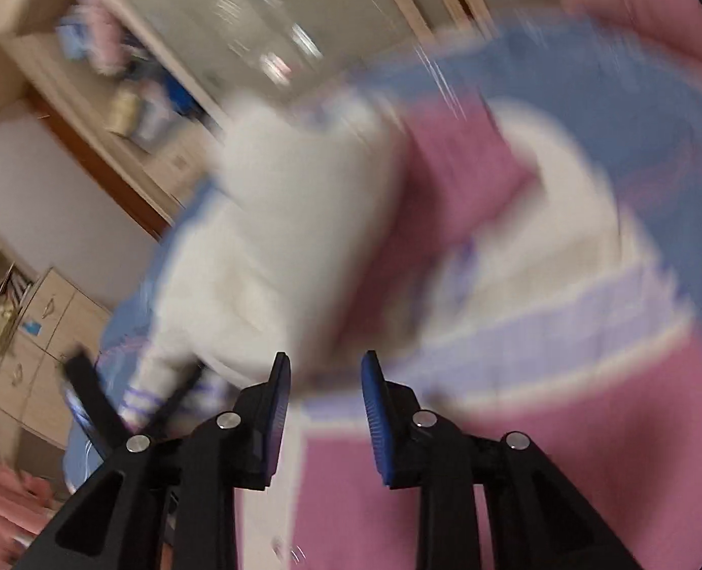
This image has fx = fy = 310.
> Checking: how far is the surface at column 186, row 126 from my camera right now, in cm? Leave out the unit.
107.2
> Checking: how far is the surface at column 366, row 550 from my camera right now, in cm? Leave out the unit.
12.6
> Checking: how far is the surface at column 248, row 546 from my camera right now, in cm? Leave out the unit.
15.9
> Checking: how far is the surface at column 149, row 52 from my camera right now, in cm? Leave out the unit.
89.2
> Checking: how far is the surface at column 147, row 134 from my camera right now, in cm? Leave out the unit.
109.9
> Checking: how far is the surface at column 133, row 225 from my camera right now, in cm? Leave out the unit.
201.1
